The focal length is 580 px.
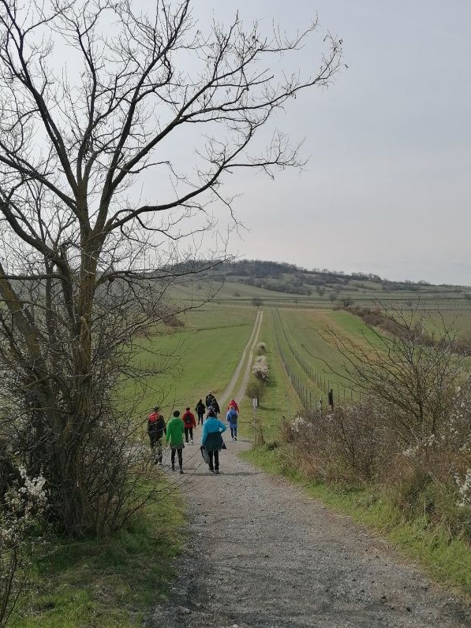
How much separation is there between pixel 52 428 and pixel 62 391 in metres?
0.48

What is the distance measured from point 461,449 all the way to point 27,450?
5555mm

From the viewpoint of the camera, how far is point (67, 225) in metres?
7.76

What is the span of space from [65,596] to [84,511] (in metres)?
1.51

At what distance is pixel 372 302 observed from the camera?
53.0 feet

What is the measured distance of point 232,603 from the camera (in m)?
5.82

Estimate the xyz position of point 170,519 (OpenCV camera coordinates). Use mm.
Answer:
(-1011, 3216, 9073)

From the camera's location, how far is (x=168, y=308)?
25.0 feet

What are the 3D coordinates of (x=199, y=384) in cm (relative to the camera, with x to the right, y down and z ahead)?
(-297, 587, 4858)

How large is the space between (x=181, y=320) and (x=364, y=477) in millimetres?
4822

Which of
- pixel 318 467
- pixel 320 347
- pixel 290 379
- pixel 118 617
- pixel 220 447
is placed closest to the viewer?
pixel 118 617

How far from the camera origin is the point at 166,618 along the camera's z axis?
541 centimetres

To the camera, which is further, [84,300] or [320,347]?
[320,347]

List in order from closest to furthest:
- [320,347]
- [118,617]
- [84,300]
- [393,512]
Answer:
[118,617]
[84,300]
[393,512]
[320,347]

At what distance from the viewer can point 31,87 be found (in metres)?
7.26

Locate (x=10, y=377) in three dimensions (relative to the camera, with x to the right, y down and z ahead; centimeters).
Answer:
(-267, 76, 690)

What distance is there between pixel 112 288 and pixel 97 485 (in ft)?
8.17

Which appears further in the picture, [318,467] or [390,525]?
[318,467]

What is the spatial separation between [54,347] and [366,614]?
4.38 meters

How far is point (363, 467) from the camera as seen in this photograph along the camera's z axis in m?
10.8

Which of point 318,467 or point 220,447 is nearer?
point 318,467

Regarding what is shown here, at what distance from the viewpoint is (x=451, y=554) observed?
643 centimetres

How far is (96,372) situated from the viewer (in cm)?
698
